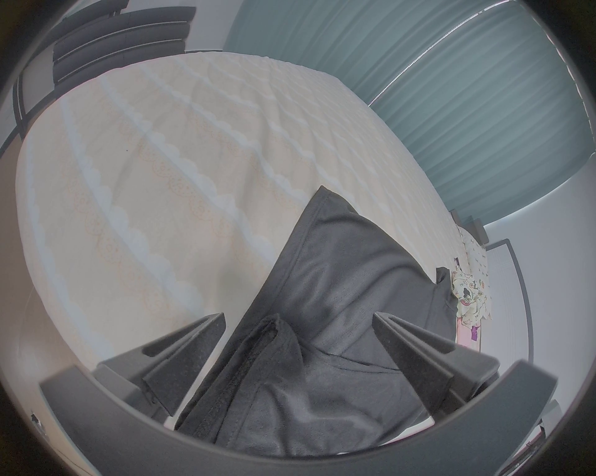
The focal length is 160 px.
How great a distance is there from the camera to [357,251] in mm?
190

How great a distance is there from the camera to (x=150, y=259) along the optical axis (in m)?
0.091

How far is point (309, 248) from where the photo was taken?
16.3 centimetres

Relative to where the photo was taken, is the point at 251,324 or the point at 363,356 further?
the point at 363,356

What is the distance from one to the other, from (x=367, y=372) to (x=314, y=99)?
56.3 cm

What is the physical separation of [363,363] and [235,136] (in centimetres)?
29.6

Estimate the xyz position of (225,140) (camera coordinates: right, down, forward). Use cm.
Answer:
(-8.2, -11.3, 16.0)

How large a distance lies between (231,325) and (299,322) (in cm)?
5.4

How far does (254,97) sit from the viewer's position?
224mm

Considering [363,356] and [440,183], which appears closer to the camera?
[363,356]

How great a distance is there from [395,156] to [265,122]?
0.594 meters

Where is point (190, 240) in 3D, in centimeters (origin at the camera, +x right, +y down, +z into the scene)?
(-8.3, 0.2, 11.2)

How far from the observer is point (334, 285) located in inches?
6.06

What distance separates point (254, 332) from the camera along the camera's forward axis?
0.345 ft

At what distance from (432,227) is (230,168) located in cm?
67.7

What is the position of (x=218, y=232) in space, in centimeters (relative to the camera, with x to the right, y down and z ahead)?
(-6.5, -0.5, 12.5)

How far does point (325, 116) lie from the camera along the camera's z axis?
328 millimetres

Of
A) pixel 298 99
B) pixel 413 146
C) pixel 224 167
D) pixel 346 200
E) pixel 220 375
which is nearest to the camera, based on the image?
pixel 220 375

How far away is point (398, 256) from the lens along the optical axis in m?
0.236

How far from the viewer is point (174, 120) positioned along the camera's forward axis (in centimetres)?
13.4

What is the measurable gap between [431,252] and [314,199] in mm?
441

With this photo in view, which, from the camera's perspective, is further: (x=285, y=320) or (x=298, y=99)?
(x=298, y=99)

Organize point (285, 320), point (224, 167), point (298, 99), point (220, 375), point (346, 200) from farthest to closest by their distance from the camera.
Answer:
point (298, 99), point (346, 200), point (224, 167), point (285, 320), point (220, 375)
